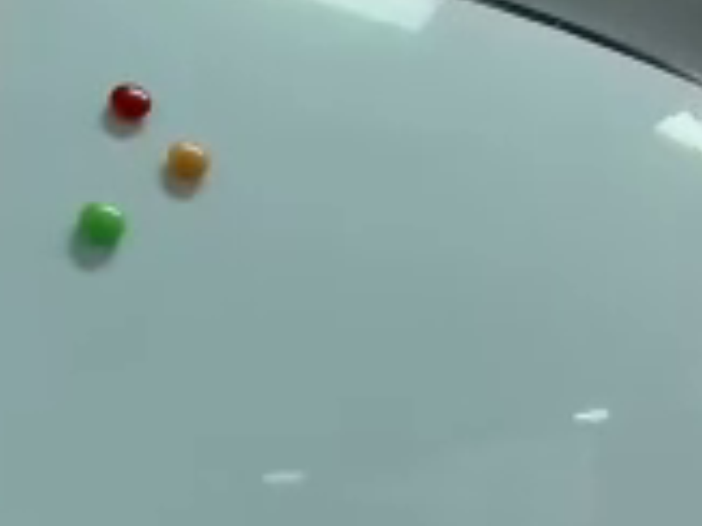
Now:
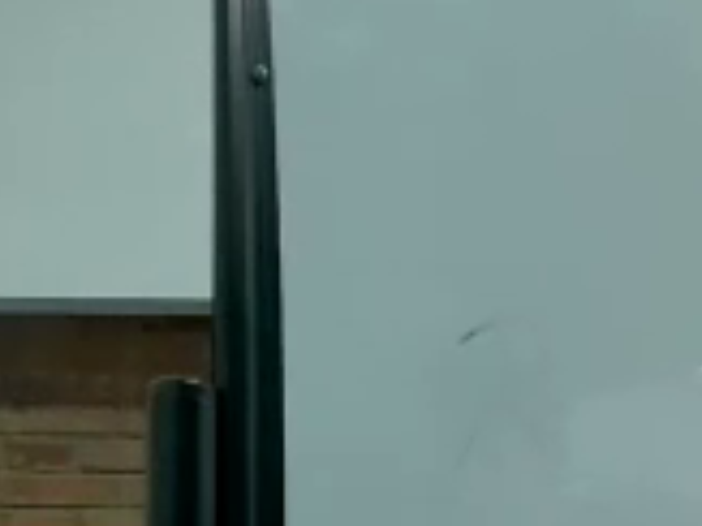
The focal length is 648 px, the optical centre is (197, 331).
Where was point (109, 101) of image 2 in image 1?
out of view
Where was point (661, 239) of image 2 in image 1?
[244, 484]
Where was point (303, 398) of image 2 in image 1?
out of view
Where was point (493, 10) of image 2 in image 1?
[132, 311]
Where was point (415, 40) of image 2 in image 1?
[62, 349]
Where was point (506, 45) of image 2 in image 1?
[136, 341]
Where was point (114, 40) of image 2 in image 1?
out of view
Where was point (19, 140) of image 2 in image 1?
out of view
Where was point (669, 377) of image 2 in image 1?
out of view
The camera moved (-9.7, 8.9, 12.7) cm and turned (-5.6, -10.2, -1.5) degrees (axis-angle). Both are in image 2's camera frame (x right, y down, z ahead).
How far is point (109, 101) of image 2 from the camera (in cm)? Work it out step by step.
Match in image 1: out of view, so can't triangulate
Depth by eye ~ 105.3 cm
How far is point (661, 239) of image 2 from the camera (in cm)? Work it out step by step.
Match in image 1: (244, 484)
Lens distortion: too large to triangulate
Depth by eye ~ 22.7 cm
